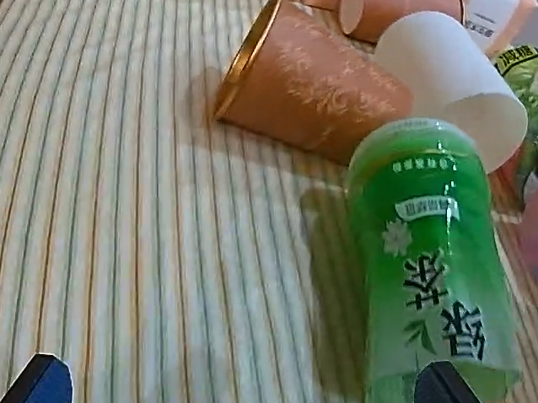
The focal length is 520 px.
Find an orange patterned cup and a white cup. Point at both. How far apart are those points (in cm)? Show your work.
Orange patterned cup: at (309, 83), depth ≈ 23.2 cm
White cup: at (453, 75), depth ≈ 26.3 cm
Gap across the image ≈ 8.7 cm
Depth gap = 26.3 − 23.2 = 3.1 cm
Distance = √(gap across the image² + depth gap²) = √(8.7² + 3.1²) = 9.2 cm
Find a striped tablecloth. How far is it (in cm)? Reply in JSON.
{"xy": [115, 193], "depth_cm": 22.2}
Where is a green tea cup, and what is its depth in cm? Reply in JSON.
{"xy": [427, 256], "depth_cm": 18.1}
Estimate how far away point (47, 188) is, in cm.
21.1
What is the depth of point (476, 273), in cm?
17.5
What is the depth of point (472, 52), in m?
0.28
